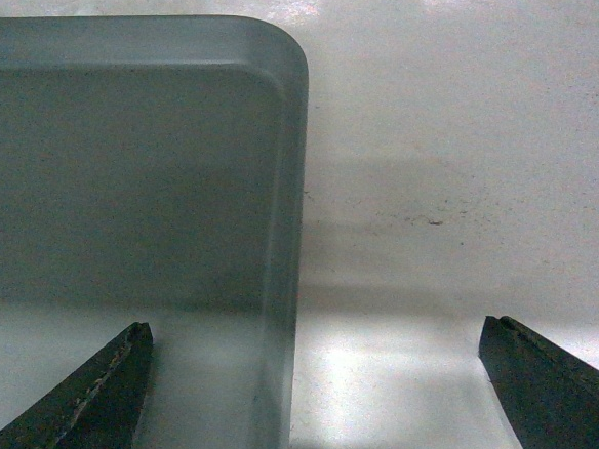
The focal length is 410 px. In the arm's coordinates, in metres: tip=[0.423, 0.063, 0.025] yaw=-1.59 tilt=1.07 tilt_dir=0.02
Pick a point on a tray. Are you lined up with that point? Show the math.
Tray: at (123, 151)
Going straight down, the gripper lands at: (314, 339)
Offset right in the picture ~ -0.063 m
Offset up in the picture ~ 0.066 m
Picture right, in the arm's axes = (cos(yaw), sin(yaw)) = (cos(-1.59), sin(-1.59)) = (-0.019, -1.000)
Picture up, in the arm's axes = (-sin(yaw), cos(yaw)) = (1.000, -0.019)
Move = offset right * picture right + offset up * picture up = -0.063 * (-0.019, -1.000) + 0.066 * (1.000, -0.019) = (0.067, 0.062) m
Target = tip + move = (0.423, 0.063) + (0.067, 0.062) = (0.490, 0.125) m
Distance to move = sqrt(0.067**2 + 0.062**2) = 0.091 m
Lined up (within 0.02 m)? 0.091 >= 0.02, so no
